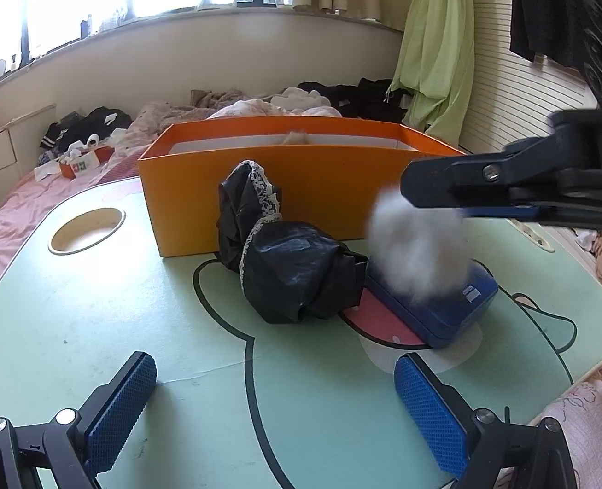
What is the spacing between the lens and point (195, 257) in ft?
0.56

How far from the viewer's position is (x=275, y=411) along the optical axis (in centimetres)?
9.4

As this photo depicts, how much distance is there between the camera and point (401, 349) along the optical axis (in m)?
0.12

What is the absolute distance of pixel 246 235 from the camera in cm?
12.7

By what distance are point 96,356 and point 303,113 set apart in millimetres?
801

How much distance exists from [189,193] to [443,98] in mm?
1019

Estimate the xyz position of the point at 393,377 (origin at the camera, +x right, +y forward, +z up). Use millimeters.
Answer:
(42, 109, -57)

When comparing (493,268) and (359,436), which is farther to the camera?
(493,268)

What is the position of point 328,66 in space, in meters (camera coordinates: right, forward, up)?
(0.154, 1.177, 0.872)

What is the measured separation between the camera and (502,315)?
14.6 cm

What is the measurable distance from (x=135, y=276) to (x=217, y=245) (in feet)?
0.18

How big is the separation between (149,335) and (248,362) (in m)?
0.05

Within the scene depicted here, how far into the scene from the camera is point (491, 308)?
0.494 ft

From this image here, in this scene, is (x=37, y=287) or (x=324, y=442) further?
(x=37, y=287)

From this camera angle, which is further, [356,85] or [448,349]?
[356,85]

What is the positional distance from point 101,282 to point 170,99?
50.71 inches

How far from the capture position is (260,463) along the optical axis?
0.246 ft

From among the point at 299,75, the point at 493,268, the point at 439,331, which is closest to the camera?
the point at 439,331

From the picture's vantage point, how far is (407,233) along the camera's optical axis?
0.12 m

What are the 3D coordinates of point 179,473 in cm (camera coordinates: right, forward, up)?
(-4.1, 6.7, -7.9)

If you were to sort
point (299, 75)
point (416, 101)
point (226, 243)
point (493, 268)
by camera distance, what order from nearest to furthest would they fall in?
point (226, 243), point (493, 268), point (416, 101), point (299, 75)

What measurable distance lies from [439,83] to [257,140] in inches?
36.15

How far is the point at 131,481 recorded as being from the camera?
5.9 cm
